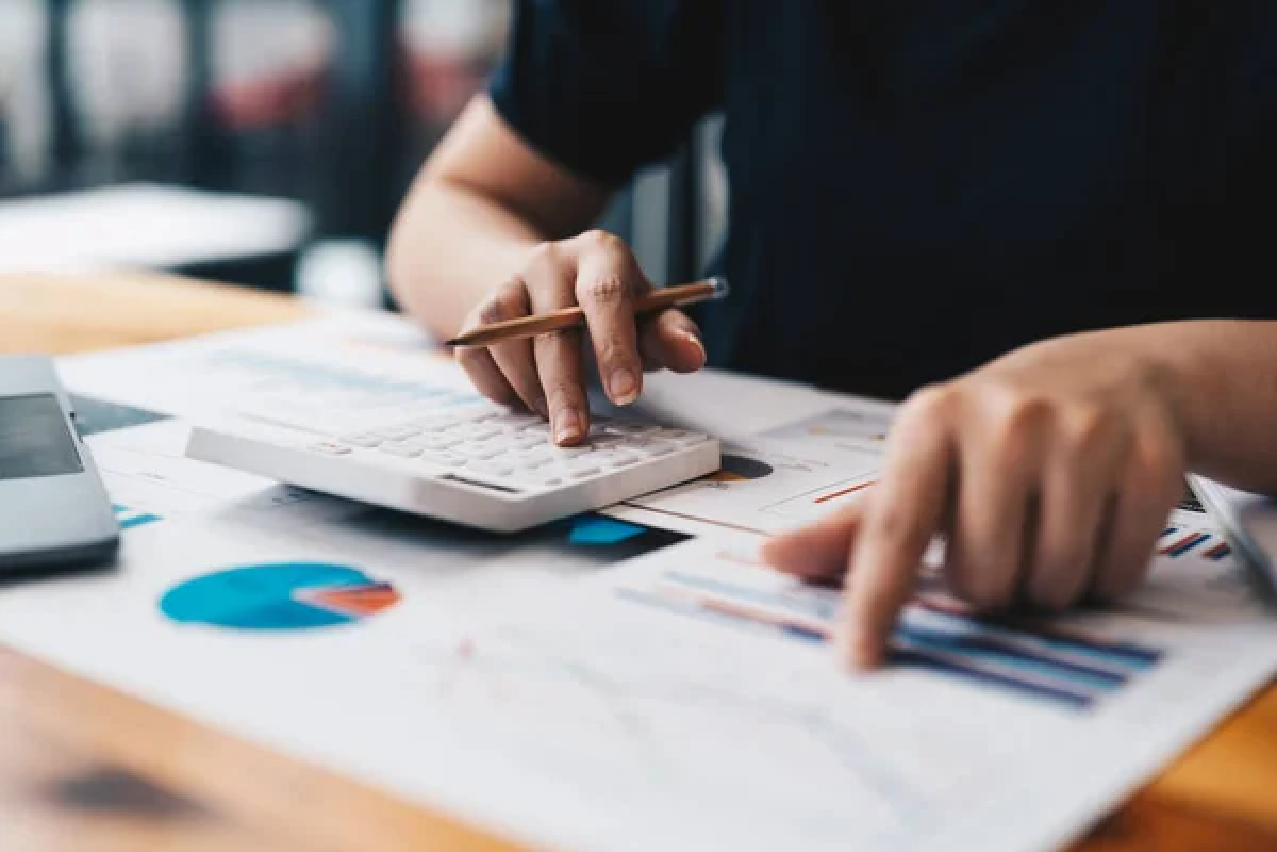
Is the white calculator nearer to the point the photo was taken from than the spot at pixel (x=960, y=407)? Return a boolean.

false

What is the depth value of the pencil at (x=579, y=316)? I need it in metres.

0.841

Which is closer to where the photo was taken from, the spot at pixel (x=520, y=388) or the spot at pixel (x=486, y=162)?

spot at pixel (x=520, y=388)

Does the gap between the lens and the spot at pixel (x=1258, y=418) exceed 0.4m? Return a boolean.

true

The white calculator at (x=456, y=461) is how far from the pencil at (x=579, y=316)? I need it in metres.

0.122

